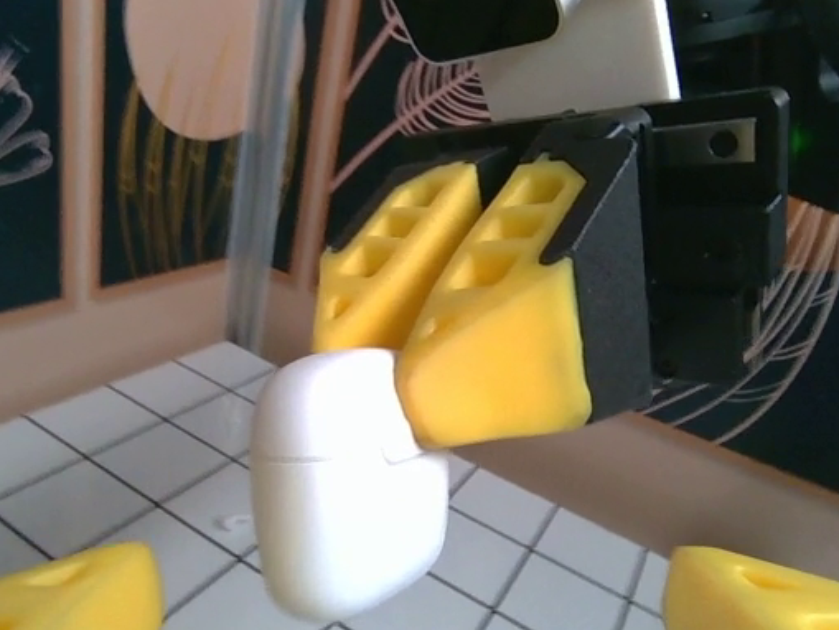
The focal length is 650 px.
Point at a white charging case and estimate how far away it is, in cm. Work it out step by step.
Pixel: (348, 493)
Opposite edges: (336, 353), (364, 609)
Span in pixels = sqrt((364 - 336)^2 + (609 - 353)^2) = 258 px
True span ≈ 4.2 cm
Distance = focal length * true span / span in pixels = 650 * 4.2 / 258 = 10.6 cm
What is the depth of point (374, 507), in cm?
10.7
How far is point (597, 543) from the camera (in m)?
0.679
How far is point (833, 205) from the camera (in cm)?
20.9
